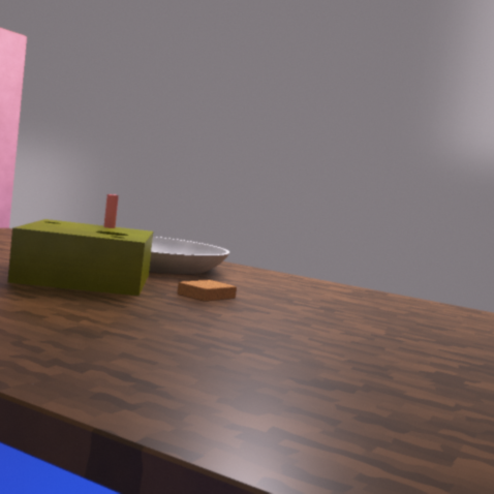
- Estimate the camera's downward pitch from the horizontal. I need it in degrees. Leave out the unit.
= 5
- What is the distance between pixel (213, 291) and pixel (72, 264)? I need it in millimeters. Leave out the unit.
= 162
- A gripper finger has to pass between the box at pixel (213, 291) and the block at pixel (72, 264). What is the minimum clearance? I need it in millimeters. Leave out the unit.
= 42
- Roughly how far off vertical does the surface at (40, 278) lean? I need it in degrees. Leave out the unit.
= 0
